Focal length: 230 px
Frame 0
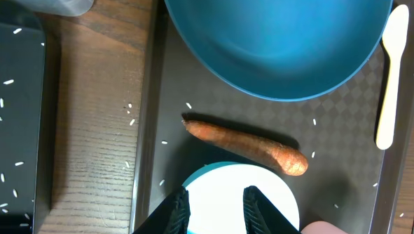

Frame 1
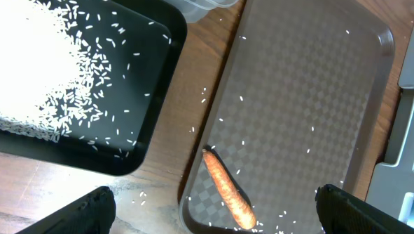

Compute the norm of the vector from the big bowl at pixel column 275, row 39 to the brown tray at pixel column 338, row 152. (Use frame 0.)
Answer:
Around 5.7 in
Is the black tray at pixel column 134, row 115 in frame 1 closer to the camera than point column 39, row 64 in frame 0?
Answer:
No
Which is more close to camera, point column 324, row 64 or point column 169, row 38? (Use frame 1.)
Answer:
Point column 169, row 38
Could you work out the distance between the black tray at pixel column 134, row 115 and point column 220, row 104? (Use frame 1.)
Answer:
Around 4.4 in
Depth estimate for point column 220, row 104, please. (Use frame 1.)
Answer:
Around 12.0 in
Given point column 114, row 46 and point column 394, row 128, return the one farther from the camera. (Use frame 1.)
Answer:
Point column 394, row 128
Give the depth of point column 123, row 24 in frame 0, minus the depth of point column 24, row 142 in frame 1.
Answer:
-1.2 in
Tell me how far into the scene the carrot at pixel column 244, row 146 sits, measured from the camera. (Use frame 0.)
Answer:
Around 8.5 in
